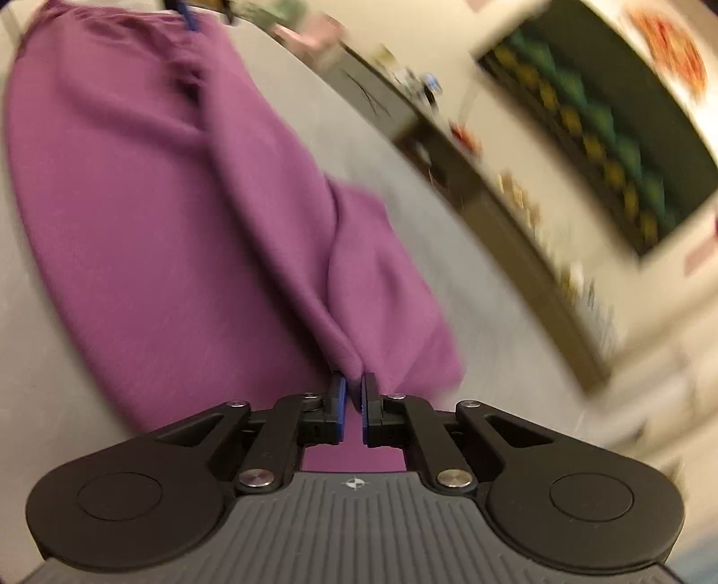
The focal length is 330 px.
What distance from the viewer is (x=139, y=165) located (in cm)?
14.4

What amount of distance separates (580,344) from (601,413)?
1.693 ft

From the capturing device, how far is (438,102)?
1.672 meters

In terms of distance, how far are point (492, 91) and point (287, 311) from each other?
6.395 ft

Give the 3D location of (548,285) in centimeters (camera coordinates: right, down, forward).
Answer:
(89.2, -9.8, 143.7)

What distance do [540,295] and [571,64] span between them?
4.068 feet

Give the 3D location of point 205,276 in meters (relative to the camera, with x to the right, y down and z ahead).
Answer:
(-0.076, -0.014, 0.148)

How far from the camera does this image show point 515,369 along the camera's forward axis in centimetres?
38.9

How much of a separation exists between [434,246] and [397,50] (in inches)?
75.92

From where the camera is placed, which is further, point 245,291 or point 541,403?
point 541,403

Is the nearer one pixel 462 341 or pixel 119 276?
pixel 119 276

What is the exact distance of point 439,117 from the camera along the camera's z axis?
1539mm

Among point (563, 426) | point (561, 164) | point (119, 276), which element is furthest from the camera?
point (561, 164)

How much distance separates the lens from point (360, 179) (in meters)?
0.382

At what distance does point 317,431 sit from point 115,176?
0.162 m

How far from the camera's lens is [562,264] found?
1.629 meters

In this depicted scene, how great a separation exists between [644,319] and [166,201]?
7.691 ft

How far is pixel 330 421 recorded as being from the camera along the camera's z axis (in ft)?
0.286

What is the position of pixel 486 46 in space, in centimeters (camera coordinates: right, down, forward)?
(66.8, -140.2, 132.7)

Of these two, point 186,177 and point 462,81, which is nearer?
point 186,177

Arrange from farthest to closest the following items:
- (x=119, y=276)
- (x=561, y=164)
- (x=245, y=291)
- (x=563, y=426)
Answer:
(x=561, y=164) → (x=563, y=426) → (x=245, y=291) → (x=119, y=276)

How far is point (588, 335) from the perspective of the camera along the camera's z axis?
1.426 m

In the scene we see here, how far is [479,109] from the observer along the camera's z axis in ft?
5.199
